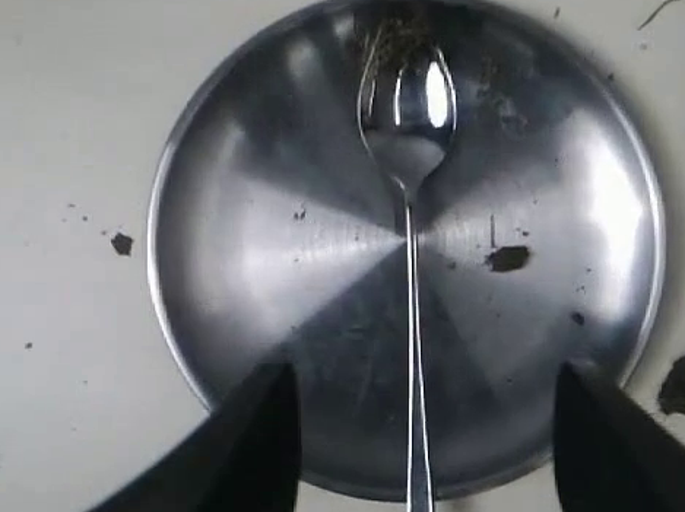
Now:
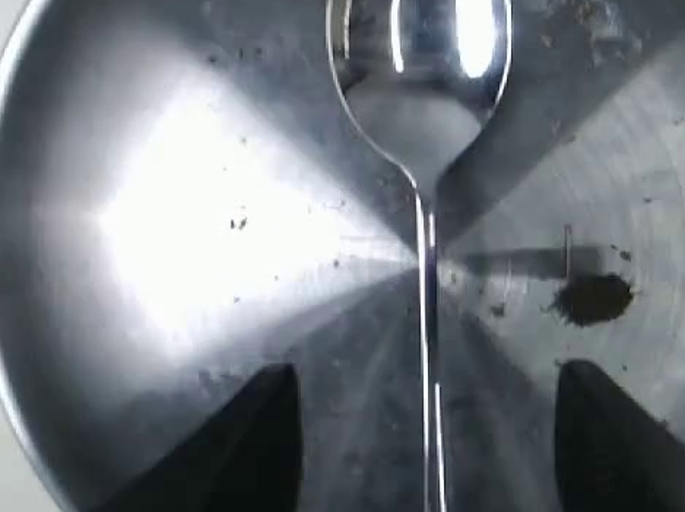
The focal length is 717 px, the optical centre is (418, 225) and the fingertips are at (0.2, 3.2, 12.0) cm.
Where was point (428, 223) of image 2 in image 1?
[412, 213]
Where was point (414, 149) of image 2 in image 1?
[404, 167]
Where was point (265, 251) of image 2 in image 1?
[315, 233]
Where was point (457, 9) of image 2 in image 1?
[428, 94]
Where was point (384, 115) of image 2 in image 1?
[388, 148]
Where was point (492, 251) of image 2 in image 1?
[448, 232]
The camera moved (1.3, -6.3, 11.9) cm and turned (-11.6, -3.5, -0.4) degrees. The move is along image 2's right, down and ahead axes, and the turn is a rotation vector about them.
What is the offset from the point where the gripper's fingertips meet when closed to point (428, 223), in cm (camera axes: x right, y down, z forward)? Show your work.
In image 1: (412, 213)
Lens distortion: small
Without the rotation = (412, 213) rotated by (11.6, 3.5, 0.4) degrees = (457, 65)
Disparity in y = 65 − 223 = -158 px
Pixels from centre = 65 − 225 = -160 px
Depth = (focal length × move down − pixels from centre × move ahead) ÷ disparity = (717 × (-6.3) − (-160) × 11.9) ÷ (-158) = (-4517.1 − (-1904)) ÷ (-158) = -2613.1 ÷ (-158) = 16.5 cm
Right of the camera = (x − centre x) × depth ÷ focal length = (428 − 418) × 16.5 ÷ 717 = 0.2 cm
Down from the camera = (y − centre y) × depth ÷ focal length = (223 − 225) × 16.5 ÷ 717 = 0.0 cm
Offset = (right, down, depth) − fingertips = (0.2, 0.0, 16.5) − (0.2, 3.2, 12.0) = (0.0, -3.2, 4.5) cm
Between the fingers? no
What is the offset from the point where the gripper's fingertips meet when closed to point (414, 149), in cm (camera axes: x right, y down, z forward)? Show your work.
In image 1: (404, 167)
Lens distortion: small
Without the rotation = (404, 167) rotated by (11.6, 3.5, 0.4) degrees = (449, 16)
Disparity in y = 16 − 149 = -133 px
Pixels from centre = 16 − 225 = -209 px
Depth = (focal length × move down − pixels from centre × move ahead) ÷ disparity = (717 × (-6.3) − (-209) × 11.9) ÷ (-133) = (-4517.1 − (-2487.1)) ÷ (-133) = -2030 ÷ (-133) = 15.3 cm
Right of the camera = (x − centre x) × depth ÷ focal length = (414 − 418) × 15.3 ÷ 717 = -0.1 cm
Down from the camera = (y − centre y) × depth ÷ focal length = (149 − 225) × 15.3 ÷ 717 = -1.6 cm
Offset = (right, down, depth) − fingertips = (-0.1, -1.6, 15.3) − (0.2, 3.2, 12.0) = (-0.3, -4.8, 3.3) cm
Between the fingers? no
